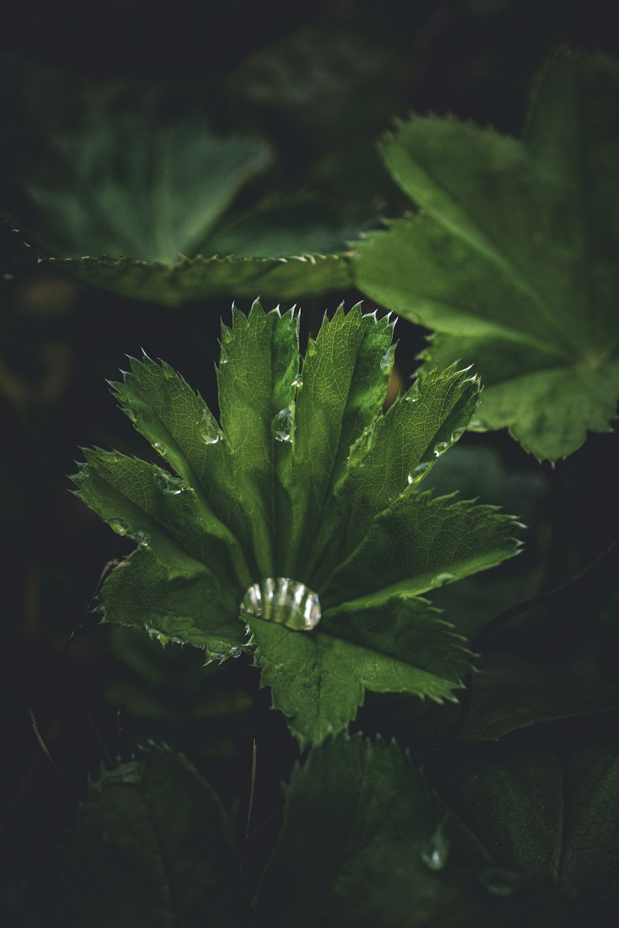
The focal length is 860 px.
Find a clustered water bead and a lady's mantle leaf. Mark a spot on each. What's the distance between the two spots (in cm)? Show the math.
Clustered water bead: pixel (283, 603), depth ≈ 10.8 cm
Lady's mantle leaf: pixel (297, 514), depth ≈ 11.0 cm
Gap across the image ≈ 1.1 cm
Depth gap = 11.0 - 10.8 = 0.2 cm
Straight-line distance = sqrt(gap across the image^2 + depth gap^2) = sqrt(1.1^2 + 0.2^2) = 1.1 cm
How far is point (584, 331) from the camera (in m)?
0.140
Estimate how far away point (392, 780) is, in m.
0.094
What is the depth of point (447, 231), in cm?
13.9
